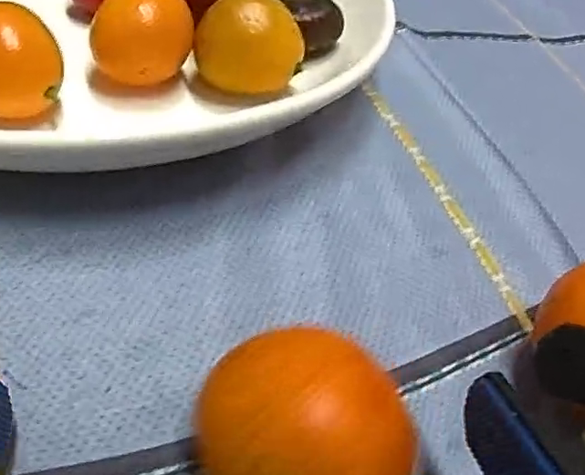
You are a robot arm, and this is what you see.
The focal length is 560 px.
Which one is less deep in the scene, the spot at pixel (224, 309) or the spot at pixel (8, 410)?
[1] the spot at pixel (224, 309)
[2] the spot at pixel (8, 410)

[2]

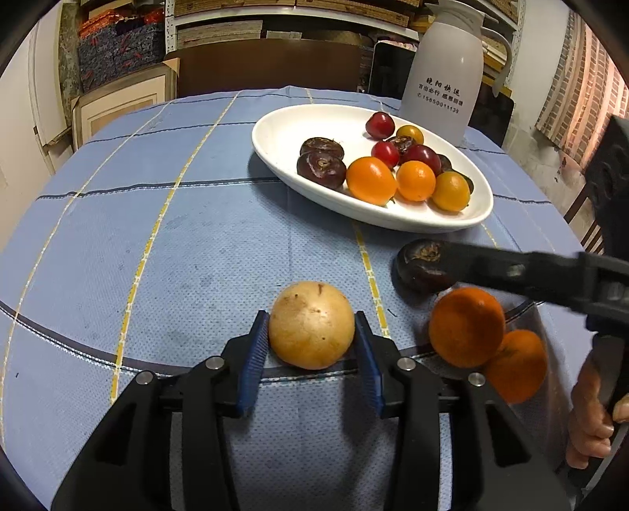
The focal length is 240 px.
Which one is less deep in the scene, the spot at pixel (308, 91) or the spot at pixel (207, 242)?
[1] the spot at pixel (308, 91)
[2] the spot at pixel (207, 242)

[2]

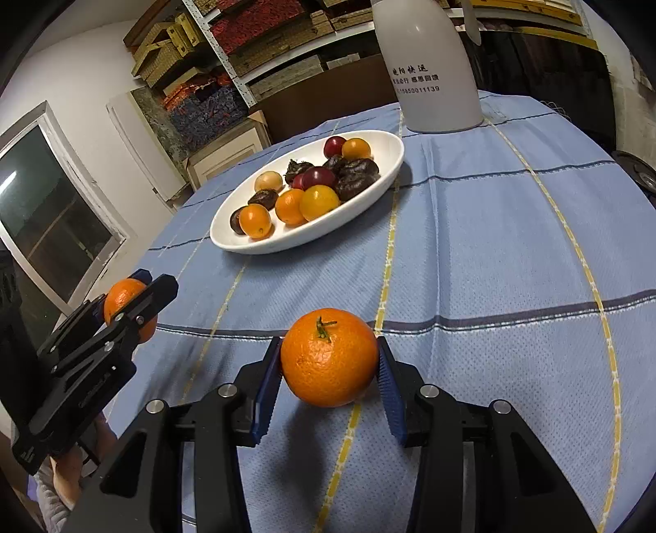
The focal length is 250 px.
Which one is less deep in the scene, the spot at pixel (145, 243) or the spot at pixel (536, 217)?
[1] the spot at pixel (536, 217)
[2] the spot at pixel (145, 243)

[1]

